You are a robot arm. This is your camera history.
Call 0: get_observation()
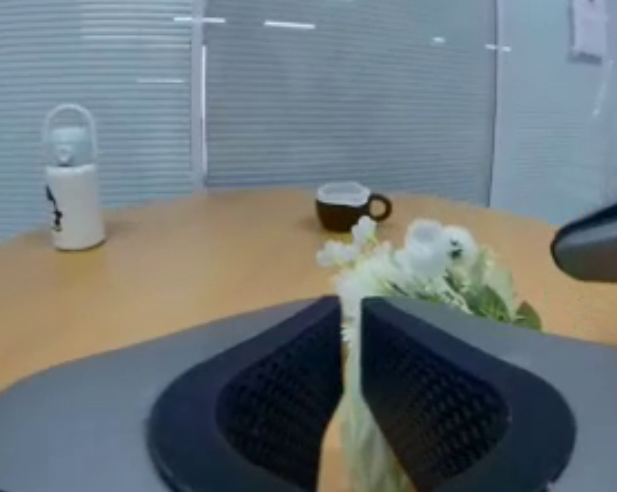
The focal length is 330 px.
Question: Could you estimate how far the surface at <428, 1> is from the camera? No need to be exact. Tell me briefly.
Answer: Around 85 cm.

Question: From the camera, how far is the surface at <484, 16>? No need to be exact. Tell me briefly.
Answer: Depth: 92 cm.

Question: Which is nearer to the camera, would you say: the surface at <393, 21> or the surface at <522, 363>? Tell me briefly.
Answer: the surface at <522, 363>

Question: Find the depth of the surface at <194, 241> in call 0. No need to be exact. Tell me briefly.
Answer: I'd say 55 cm.

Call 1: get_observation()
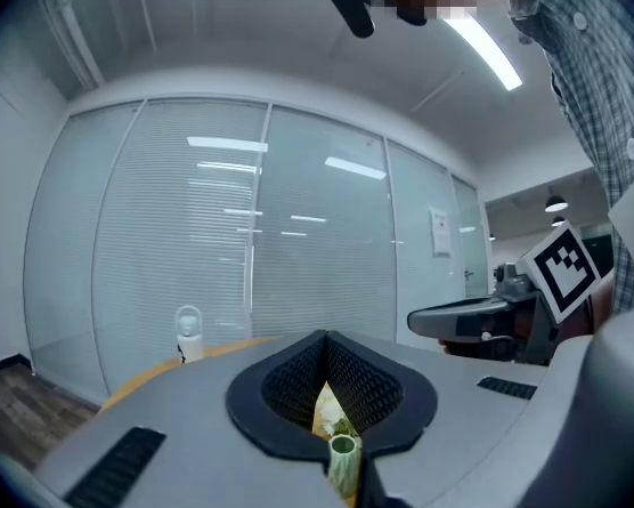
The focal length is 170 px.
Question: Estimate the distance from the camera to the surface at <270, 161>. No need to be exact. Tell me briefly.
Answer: About 102 cm from the camera.

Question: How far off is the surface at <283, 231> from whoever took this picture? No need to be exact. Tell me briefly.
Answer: 101 cm from the camera.

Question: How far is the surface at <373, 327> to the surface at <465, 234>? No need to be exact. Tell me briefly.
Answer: My estimate is 172 cm.

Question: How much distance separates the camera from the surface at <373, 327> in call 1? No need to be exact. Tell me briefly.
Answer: It's about 116 cm away.

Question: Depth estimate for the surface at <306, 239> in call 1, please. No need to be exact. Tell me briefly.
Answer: Close to 106 cm.

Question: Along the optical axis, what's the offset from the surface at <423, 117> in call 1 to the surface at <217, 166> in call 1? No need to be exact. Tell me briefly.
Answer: Close to -74 cm.

